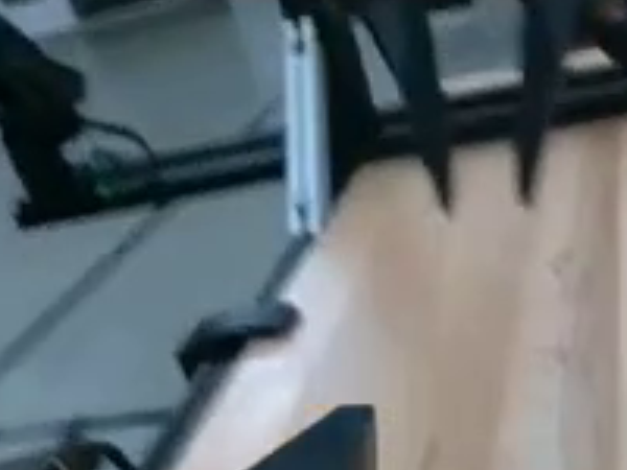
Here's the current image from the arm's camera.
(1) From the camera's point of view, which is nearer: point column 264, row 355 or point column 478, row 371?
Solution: Point column 478, row 371
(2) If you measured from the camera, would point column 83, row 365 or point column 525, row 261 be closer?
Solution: Point column 525, row 261
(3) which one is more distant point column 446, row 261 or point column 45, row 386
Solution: Point column 45, row 386
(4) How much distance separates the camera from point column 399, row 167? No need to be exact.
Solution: Approx. 28 inches
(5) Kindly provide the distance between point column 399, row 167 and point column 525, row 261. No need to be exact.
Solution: Approx. 8 inches
